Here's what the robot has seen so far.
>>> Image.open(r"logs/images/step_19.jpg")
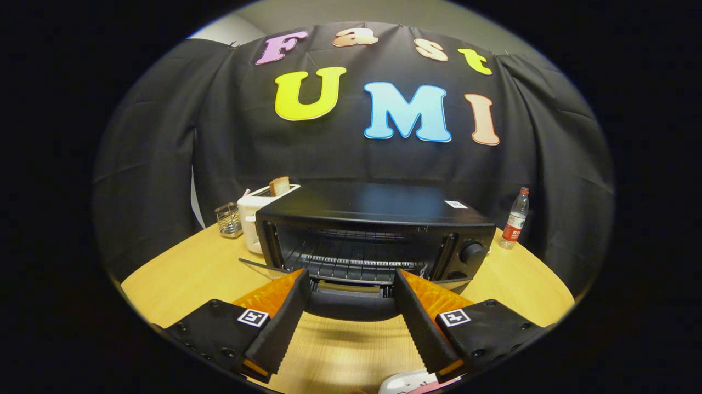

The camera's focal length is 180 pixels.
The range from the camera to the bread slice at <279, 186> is 46 centimetres.
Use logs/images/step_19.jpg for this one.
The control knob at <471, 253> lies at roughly 20 centimetres from the camera.
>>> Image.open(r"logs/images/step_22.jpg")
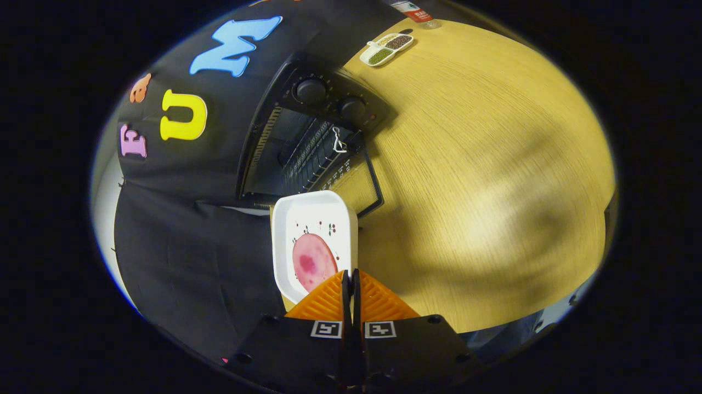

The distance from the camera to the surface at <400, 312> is 8 centimetres.
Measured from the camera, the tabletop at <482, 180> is 15 centimetres away.
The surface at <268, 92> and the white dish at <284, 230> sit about 21 centimetres from each other.
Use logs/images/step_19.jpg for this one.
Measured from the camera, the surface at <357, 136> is 66 centimetres away.
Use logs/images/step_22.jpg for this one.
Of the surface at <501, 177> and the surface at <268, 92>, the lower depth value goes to the surface at <501, 177>.
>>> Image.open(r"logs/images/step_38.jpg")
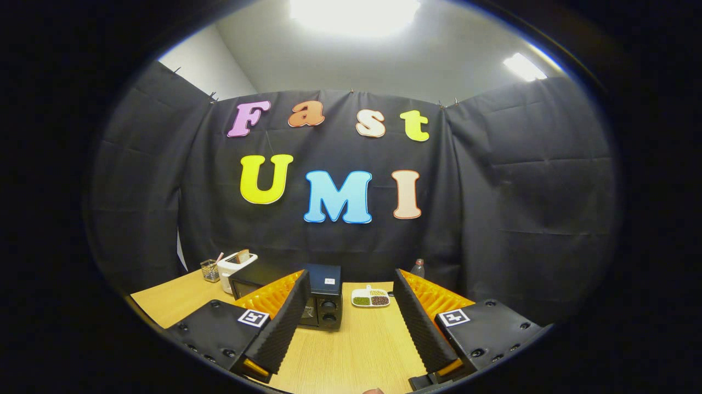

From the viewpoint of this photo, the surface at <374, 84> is 196 centimetres away.
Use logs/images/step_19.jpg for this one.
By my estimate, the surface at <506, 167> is 62 centimetres from the camera.
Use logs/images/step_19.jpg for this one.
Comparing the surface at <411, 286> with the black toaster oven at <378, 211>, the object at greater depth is the black toaster oven at <378, 211>.
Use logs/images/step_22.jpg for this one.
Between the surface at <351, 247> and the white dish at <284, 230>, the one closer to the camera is the surface at <351, 247>.
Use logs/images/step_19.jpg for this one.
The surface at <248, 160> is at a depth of 70 centimetres.
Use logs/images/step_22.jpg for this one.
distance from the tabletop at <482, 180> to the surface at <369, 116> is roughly 18 centimetres
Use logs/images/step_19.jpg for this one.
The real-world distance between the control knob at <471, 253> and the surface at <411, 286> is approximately 14 centimetres.
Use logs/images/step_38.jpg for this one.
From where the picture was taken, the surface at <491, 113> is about 77 centimetres away.
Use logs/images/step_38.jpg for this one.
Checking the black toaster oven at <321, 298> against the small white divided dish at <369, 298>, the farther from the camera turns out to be the small white divided dish.
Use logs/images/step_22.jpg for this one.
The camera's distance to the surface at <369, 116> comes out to 23 centimetres.
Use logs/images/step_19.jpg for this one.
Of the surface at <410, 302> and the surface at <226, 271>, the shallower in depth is the surface at <410, 302>.
